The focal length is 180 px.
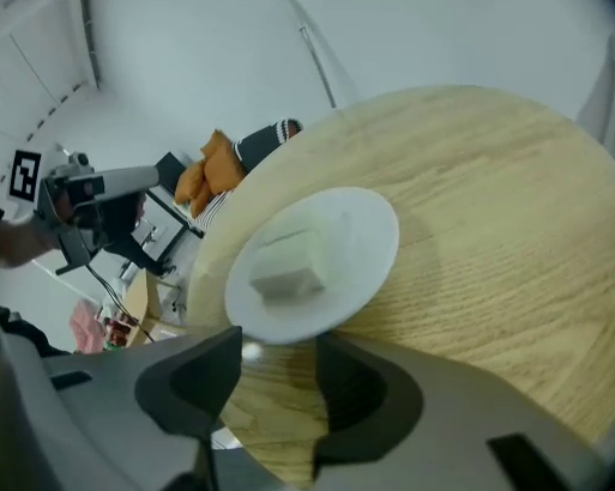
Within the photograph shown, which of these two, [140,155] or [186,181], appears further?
[140,155]

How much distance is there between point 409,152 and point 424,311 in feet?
0.55

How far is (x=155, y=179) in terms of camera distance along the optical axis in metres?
0.15

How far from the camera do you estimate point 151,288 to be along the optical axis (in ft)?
3.57

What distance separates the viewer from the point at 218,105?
0.97m

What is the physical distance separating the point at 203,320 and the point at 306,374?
0.14 metres

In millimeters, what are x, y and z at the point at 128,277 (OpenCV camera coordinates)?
(-2382, 450, 1740)

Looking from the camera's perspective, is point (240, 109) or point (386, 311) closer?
point (386, 311)

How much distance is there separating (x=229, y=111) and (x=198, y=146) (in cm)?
82.4

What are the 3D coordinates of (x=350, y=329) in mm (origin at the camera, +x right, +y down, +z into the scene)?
(27, 51, 104)

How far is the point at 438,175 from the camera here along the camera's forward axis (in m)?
0.14

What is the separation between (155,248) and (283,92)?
276.8 cm

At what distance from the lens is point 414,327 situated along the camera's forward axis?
9.2 cm

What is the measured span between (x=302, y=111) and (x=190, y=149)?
162.6cm

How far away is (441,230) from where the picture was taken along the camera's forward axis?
0.378ft

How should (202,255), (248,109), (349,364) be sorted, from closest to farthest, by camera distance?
(349,364) < (202,255) < (248,109)

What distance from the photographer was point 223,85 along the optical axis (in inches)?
31.70

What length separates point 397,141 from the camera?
200 mm

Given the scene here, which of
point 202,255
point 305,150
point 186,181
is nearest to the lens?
point 202,255

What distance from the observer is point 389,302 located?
107 mm

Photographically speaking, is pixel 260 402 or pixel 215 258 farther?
pixel 215 258

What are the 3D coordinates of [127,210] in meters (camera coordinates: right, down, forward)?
(-0.209, -0.042, 0.150)

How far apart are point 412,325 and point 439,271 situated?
3.7 centimetres
